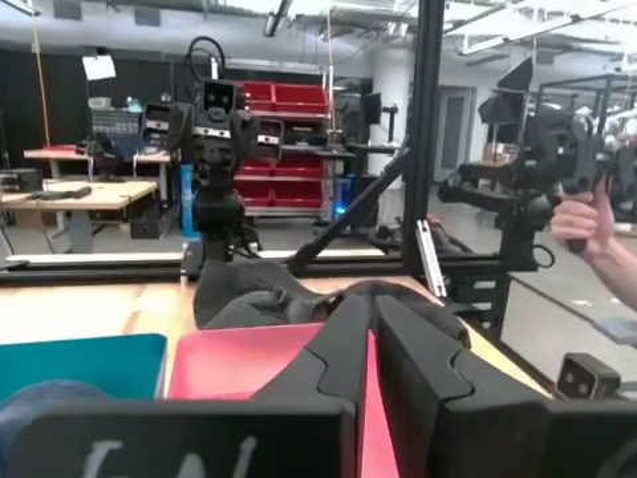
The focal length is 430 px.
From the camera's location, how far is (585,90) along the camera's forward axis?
448.1cm

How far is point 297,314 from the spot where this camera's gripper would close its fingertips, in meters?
0.46

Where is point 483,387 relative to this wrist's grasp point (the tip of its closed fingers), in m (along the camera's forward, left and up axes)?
(-0.049, -0.010, -0.001)

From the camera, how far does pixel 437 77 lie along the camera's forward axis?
0.76 metres

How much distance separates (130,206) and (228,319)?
1.97 meters

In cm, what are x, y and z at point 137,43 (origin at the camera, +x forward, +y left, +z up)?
(465.2, 193.5, 209.4)

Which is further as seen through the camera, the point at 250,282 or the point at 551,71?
the point at 551,71

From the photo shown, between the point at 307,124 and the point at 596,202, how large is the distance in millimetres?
4399

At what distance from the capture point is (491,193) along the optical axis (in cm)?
87.1

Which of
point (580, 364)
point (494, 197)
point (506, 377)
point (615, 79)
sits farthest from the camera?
point (615, 79)

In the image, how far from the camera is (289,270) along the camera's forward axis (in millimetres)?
784

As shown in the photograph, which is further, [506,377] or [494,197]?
[494,197]

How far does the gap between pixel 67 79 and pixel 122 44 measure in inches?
27.02

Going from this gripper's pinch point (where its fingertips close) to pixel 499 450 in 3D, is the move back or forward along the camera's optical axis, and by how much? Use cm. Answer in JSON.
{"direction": "back", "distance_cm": 6.6}

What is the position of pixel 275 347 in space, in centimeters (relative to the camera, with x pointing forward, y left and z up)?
(45.2, 4.5, -11.4)

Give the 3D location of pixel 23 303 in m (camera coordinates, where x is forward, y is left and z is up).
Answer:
(0.651, 0.442, -0.097)

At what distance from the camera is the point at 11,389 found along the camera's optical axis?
39.3cm

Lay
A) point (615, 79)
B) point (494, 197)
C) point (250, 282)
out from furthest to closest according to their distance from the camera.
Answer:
point (615, 79) → point (494, 197) → point (250, 282)

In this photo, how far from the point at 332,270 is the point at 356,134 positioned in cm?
428.8

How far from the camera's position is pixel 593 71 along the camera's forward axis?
4451 mm

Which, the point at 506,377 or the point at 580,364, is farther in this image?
the point at 580,364

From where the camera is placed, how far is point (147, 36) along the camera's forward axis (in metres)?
4.66

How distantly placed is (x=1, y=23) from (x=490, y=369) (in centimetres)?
589.9

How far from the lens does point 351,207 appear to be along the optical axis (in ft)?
2.63

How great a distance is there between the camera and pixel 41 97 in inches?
179.76

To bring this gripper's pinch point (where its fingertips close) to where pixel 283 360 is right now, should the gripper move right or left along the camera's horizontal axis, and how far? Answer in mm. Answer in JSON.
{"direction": "left", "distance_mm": 51}

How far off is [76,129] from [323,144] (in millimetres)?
2656
